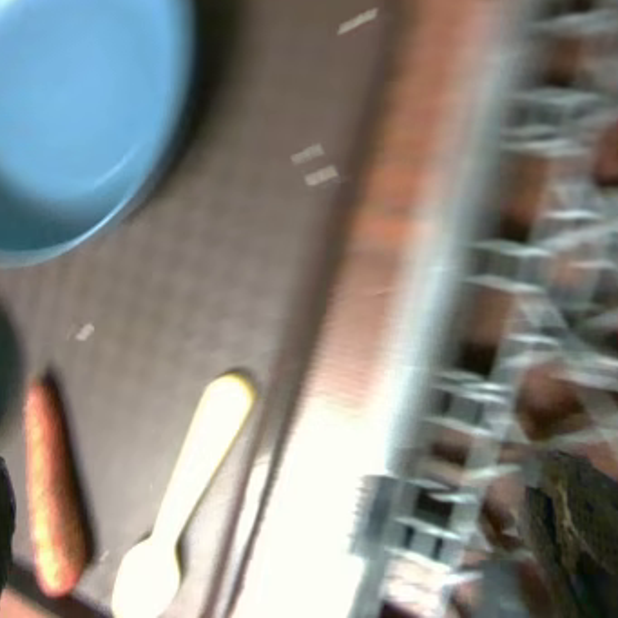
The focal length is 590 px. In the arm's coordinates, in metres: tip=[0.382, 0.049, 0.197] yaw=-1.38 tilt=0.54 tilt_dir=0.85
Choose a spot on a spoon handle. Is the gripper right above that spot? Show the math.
Spoon handle: pixel (225, 401)
Going straight down, the gripper lands at: (407, 357)
Offset right in the image ≈ -0.094 m
Offset up in the image ≈ -0.029 m
Image right, in the arm's axes = (cos(yaw), sin(yaw)) = (cos(-1.38), sin(-1.38)) = (0.190, -0.982)
Image up, in the arm's axes = (-sin(yaw), cos(yaw)) = (0.982, 0.190)
Move = offset right × image right + offset up × image up = -0.094 × (0.190, -0.982) + (-0.029) × (0.982, 0.190) = (-0.046, 0.087) m
Target = tip + move = (0.382, 0.049) + (-0.046, 0.087) = (0.336, 0.136) m
Distance to move = √((-0.046)² + 0.087²) = 0.098 m
Lined up (within 0.02 m)? 0.098 ≥ 0.02, so no
